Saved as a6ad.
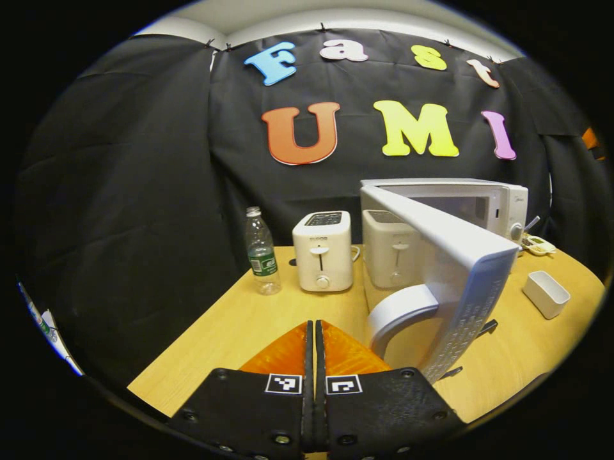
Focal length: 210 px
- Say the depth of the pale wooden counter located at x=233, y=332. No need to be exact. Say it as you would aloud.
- thirty-one centimetres
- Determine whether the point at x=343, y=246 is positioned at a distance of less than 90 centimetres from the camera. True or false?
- true
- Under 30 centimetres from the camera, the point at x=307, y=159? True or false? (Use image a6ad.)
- false
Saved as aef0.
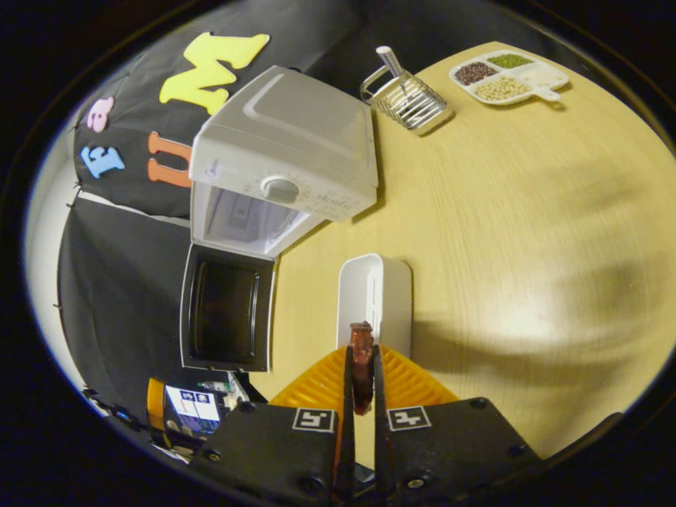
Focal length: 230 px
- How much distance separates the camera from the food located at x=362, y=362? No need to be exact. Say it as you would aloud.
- eleven centimetres
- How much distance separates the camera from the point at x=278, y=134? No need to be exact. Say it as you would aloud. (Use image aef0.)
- twenty centimetres
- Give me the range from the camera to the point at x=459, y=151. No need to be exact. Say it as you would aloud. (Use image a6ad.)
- sixty-one centimetres
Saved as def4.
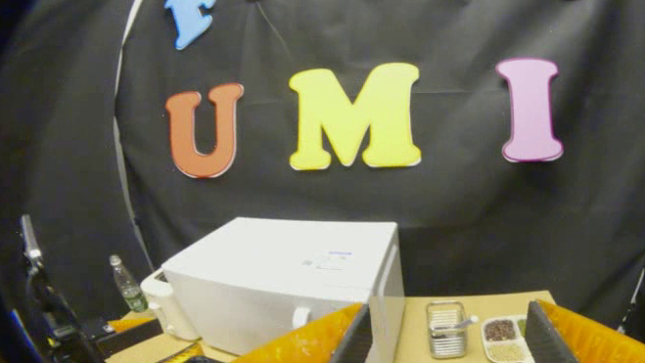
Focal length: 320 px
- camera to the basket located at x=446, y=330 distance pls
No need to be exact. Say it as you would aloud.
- fifty-two centimetres
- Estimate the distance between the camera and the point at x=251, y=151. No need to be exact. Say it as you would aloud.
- ninety-one centimetres
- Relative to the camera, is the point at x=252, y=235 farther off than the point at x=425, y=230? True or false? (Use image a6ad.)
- true
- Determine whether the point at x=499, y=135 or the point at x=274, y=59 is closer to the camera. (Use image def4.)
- the point at x=499, y=135
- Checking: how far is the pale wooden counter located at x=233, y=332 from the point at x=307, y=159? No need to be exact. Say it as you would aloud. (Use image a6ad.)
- sixty-seven centimetres
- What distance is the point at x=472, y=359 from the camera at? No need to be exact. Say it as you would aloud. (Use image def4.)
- forty-six centimetres
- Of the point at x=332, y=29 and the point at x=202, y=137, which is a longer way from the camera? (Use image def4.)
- the point at x=202, y=137
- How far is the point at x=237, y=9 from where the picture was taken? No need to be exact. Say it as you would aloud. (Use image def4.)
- eighty-five centimetres
